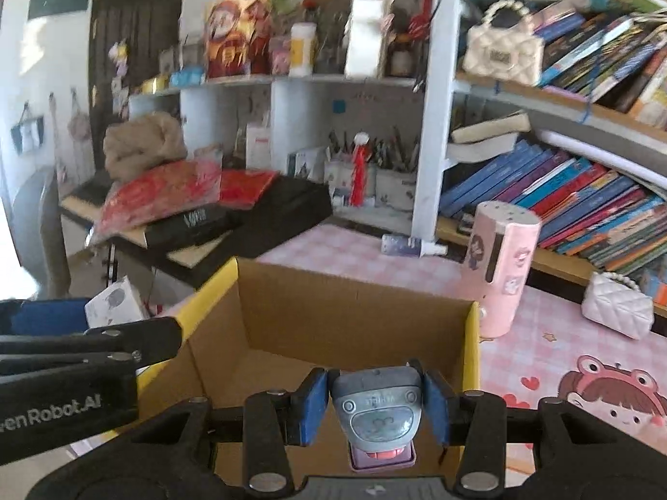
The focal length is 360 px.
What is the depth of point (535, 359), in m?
0.43
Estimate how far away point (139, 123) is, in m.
0.86
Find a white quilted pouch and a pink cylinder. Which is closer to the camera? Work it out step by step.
White quilted pouch: at (616, 303), depth ≈ 46.1 cm
Pink cylinder: at (505, 231), depth ≈ 37.5 cm
Comparison: 37.5 < 46.1
Closer to the camera: pink cylinder
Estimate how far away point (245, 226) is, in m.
0.62
